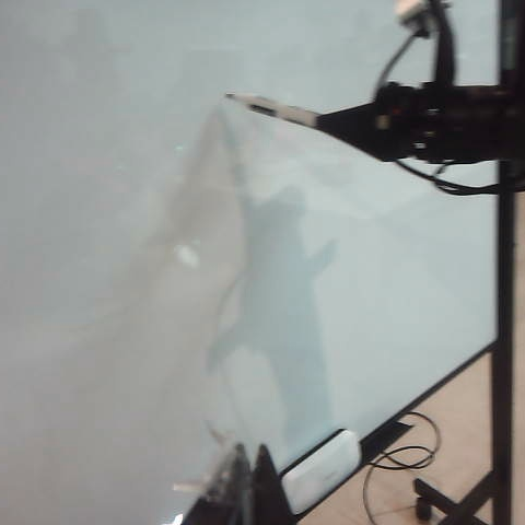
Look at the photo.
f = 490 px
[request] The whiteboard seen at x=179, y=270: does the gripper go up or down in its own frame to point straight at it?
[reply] down
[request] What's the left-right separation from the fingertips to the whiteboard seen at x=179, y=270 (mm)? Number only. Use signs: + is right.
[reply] -117
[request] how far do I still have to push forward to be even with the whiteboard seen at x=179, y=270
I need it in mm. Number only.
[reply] 384
